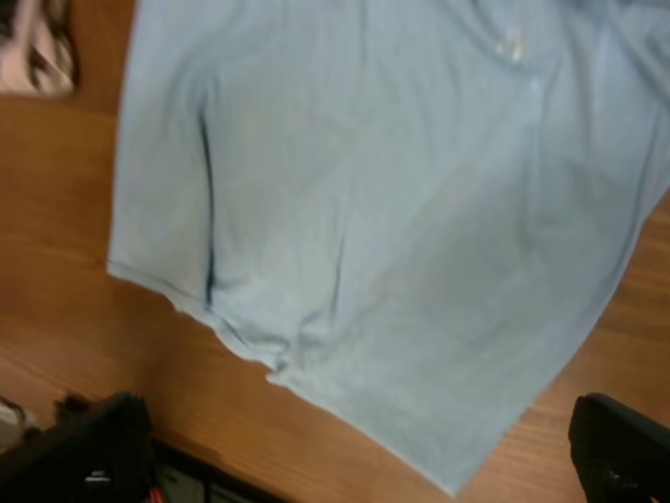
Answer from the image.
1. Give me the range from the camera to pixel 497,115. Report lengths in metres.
0.320
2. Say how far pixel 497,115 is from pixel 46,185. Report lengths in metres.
0.510
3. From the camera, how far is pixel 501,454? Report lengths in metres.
0.372
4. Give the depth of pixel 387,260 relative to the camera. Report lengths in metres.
0.381
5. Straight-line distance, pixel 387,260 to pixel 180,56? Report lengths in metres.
0.271
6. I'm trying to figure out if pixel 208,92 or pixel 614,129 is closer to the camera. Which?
pixel 614,129
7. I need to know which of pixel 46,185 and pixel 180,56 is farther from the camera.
pixel 46,185
